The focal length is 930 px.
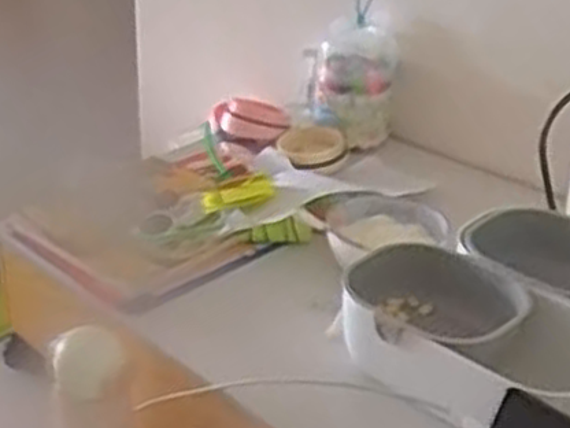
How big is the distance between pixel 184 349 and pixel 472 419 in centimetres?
28.9

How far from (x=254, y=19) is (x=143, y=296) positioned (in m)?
0.775

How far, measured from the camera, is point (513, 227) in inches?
34.41

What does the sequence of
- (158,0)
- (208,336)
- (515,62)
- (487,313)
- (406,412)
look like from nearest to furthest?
(406,412)
(487,313)
(208,336)
(515,62)
(158,0)

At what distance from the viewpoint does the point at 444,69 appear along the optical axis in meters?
1.147

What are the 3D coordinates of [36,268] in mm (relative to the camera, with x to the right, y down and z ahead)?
(-261, 57, 957)

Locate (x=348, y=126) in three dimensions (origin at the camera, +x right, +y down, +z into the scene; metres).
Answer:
(0.075, -0.106, 1.166)

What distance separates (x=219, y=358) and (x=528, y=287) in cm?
27.5

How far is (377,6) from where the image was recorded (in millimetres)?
1147

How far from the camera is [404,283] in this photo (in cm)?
84.8

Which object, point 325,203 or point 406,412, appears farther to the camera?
point 325,203

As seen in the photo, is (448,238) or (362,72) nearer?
(448,238)

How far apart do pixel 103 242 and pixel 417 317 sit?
1.130 ft

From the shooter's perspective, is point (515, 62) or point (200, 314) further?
point (515, 62)

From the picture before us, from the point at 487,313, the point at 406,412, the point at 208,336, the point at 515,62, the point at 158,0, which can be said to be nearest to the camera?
the point at 406,412

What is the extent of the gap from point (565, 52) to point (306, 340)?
1.550 ft

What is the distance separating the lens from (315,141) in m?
1.154

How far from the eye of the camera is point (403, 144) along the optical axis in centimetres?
118.2

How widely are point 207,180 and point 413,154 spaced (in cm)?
26.0

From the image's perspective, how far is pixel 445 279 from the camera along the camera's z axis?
33.00 inches

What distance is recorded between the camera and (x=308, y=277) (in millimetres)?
924

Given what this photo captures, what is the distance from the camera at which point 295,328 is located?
0.873m

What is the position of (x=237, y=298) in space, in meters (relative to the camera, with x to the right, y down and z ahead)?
(-0.047, 0.083, 0.921)
